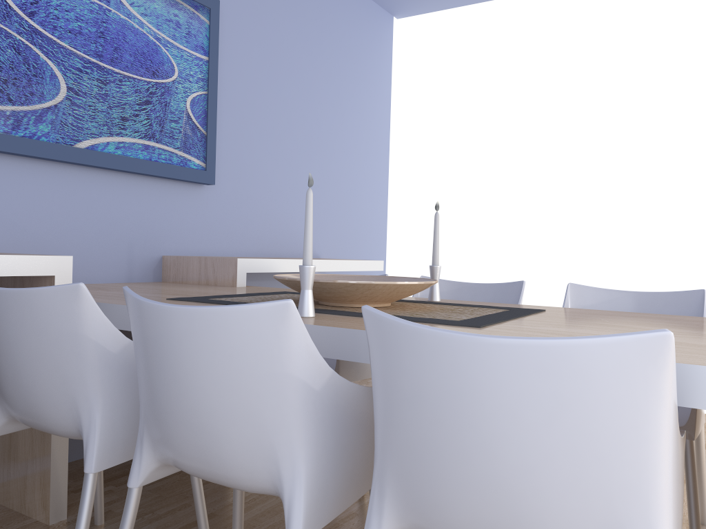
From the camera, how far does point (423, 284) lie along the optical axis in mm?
1695

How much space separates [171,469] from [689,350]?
1075 millimetres

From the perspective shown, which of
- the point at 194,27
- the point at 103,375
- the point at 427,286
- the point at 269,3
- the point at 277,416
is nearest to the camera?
the point at 277,416

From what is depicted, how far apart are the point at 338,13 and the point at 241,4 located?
0.96 m

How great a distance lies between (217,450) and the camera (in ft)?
3.70

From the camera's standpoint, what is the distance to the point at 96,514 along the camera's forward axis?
6.25 ft

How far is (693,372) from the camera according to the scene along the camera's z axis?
938mm

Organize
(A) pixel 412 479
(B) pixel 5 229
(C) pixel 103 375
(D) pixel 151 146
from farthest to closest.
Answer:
(D) pixel 151 146
(B) pixel 5 229
(C) pixel 103 375
(A) pixel 412 479

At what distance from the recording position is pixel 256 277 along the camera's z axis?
3.40m

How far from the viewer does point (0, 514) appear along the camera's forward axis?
6.45 feet

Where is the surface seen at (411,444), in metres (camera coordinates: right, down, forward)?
(0.09, 0.27, 0.91)

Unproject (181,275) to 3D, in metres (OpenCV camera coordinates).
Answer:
(-0.77, 0.05, 2.76)

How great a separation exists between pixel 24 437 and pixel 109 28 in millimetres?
1596

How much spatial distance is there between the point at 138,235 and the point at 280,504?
1.33 metres

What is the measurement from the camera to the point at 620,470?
775 mm

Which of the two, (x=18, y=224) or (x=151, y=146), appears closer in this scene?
(x=18, y=224)

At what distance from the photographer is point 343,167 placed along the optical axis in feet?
13.5

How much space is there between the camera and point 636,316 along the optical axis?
5.75 ft

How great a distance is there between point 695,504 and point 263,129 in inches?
104

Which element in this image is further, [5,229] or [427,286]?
[5,229]

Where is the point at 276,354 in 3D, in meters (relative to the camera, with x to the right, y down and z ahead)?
(-0.13, 0.16, 1.06)

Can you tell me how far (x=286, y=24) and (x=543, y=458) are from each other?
3274 mm
